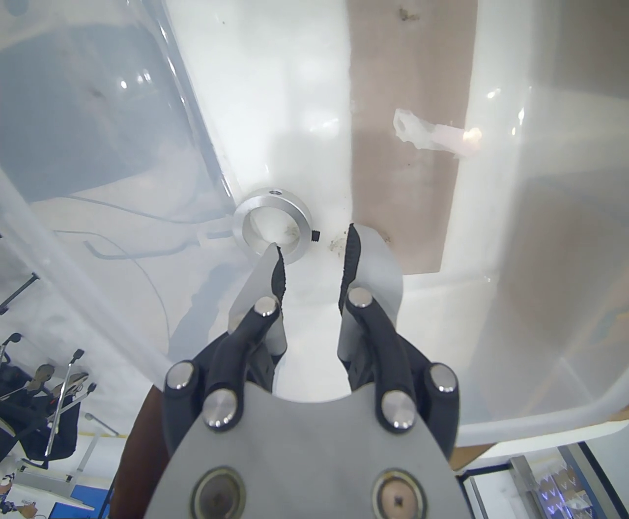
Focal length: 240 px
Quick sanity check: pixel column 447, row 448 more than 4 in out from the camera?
no
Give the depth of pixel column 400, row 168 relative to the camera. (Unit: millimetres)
Maybe 133 mm.
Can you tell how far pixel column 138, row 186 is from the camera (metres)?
Close to 0.093 m.
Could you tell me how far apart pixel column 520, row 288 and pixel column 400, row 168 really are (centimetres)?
The distance is about 11.1 cm.
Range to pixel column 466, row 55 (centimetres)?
Maybe 10.3 cm.
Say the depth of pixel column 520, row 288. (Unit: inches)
Close to 5.7 in.
